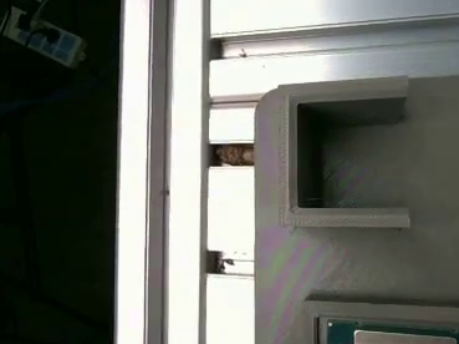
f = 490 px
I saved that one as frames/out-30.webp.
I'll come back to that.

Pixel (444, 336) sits 15.1 cm from the camera.
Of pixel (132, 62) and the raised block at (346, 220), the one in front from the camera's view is the raised block at (346, 220).
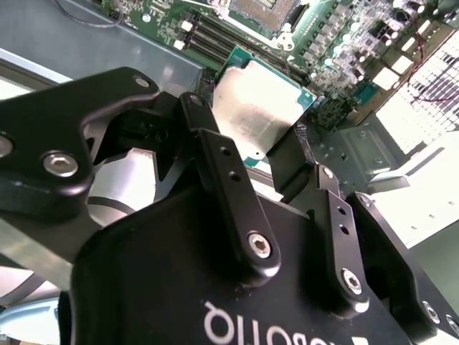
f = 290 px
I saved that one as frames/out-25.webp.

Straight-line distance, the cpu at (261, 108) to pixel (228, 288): 10.4 cm.
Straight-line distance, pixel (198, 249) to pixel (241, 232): 1.1 cm.
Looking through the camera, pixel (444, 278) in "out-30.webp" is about 13.9 cm away.
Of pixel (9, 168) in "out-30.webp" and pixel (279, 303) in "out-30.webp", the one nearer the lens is pixel (279, 303) in "out-30.webp".
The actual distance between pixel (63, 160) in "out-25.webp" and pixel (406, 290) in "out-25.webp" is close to 11.1 cm.
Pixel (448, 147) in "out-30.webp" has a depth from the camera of 14.0 cm.
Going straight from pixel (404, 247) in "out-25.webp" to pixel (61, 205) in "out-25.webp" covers 11.7 cm.
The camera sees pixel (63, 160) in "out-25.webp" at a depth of 6.5 cm.
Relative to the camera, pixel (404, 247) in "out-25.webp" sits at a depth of 10.9 cm.
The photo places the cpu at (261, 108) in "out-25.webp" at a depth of 14.9 cm.
